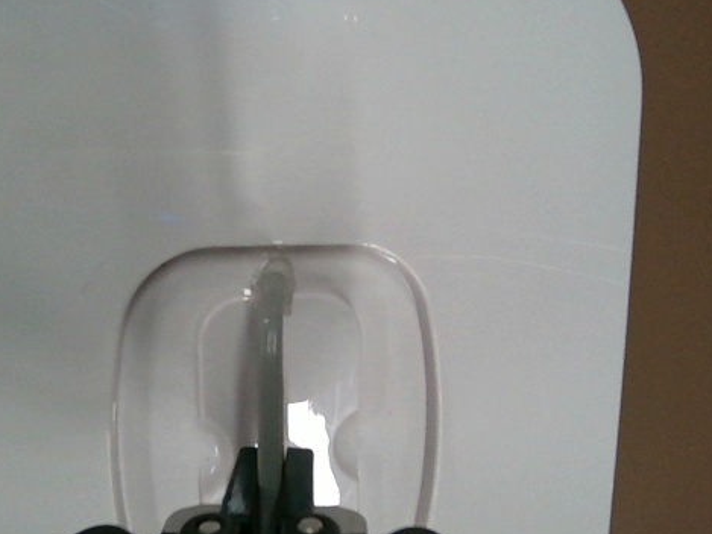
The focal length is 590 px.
Question: Estimate depth: the spot at x=451, y=46. Use m.
Answer: 0.170

Question: Please tell me the depth of the upright handle near x=270, y=336 as seen from the camera. Use m.
Answer: 0.168

Question: The upright handle near x=270, y=336 to the spot at x=84, y=311, how far in m?
Answer: 0.053

